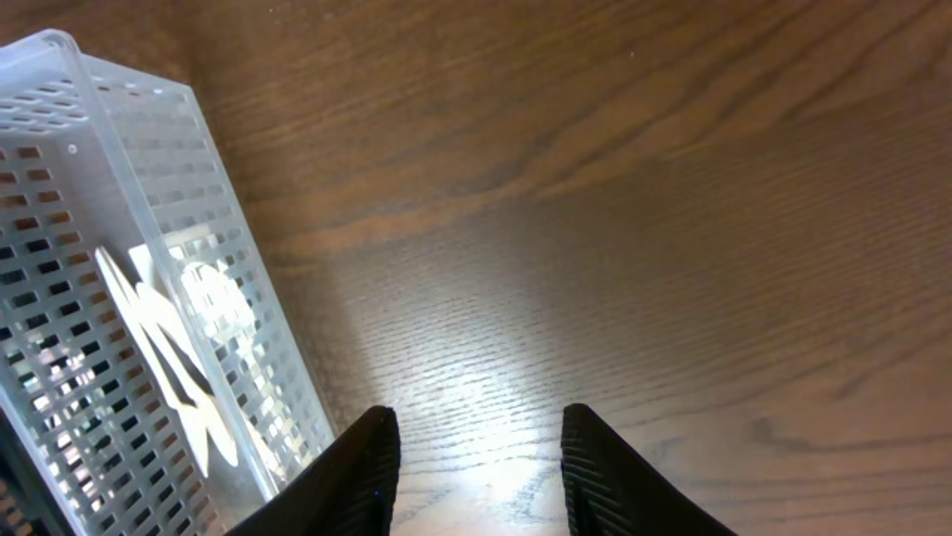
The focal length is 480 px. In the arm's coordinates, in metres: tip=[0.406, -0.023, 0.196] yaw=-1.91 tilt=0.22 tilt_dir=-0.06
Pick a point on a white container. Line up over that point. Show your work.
White container: at (75, 372)
Going straight down, the gripper lands at: (494, 249)
Gap right in the image ≈ -0.245 m
Gap up in the image ≈ -0.069 m
Image right, in the arm's axes = (cos(yaw), sin(yaw)) = (cos(-1.91), sin(-1.91)) = (-0.333, -0.943)
Image up, in the arm's axes = (-sin(yaw), cos(yaw)) = (0.943, -0.333)
Move = gap right × image right + gap up × image up = -0.245 × (-0.333, -0.943) + (-0.069) × (0.943, -0.333) = (0.017, 0.254) m
Target = tip + move = (0.406, -0.023) + (0.017, 0.254) = (0.423, 0.231) m
Length of the move = √(0.017² + 0.254²) = 0.255 m
Lined up before the move (within 0.02 m)? 0.255 ≥ 0.02, so no
